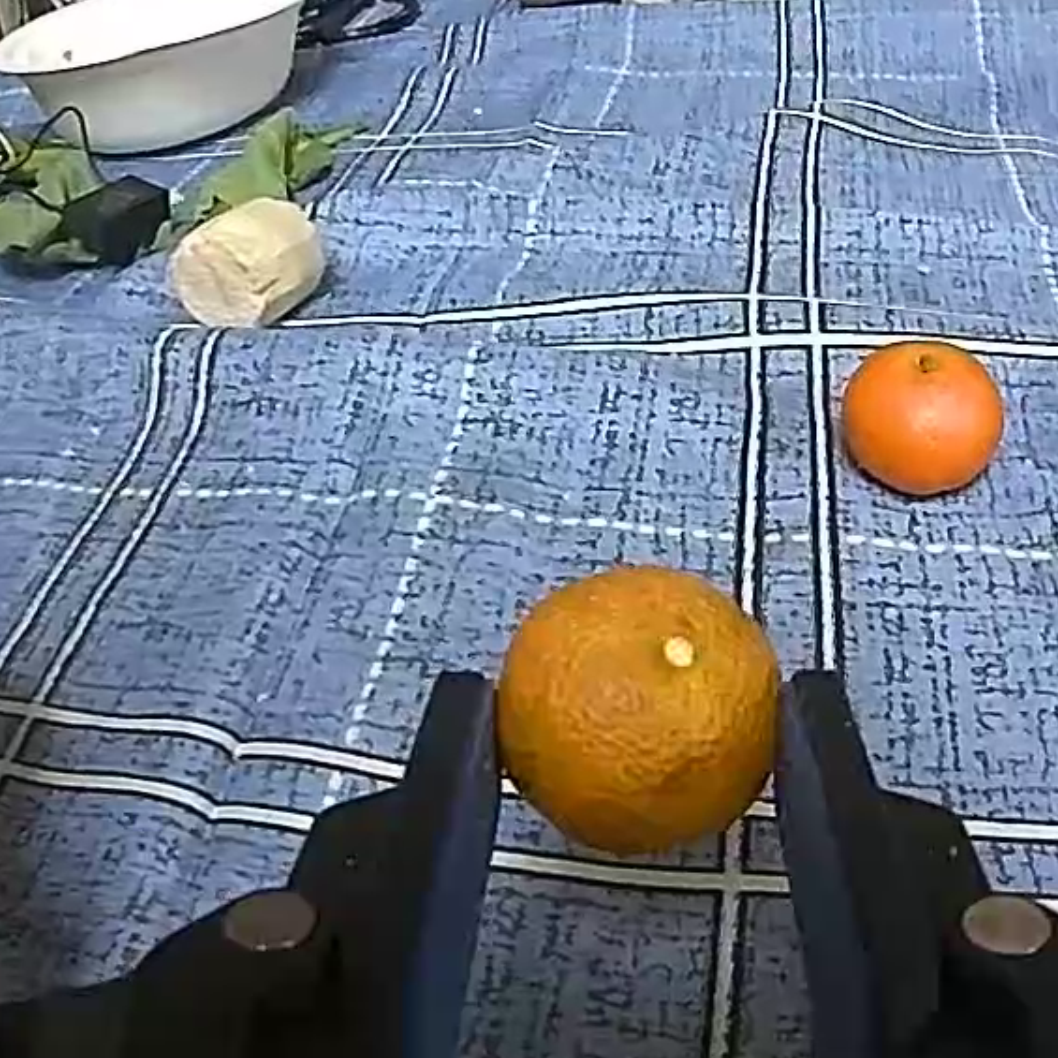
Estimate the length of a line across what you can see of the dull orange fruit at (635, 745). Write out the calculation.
Real size ≈ 3.1 cm
Edge pixels: (630, 852), (644, 566)
Apparent size = √((644 − 630)² + (852 − 566)²) = 286 px
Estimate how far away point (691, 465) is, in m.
0.258
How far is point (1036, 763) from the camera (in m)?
0.184
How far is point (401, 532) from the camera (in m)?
0.242
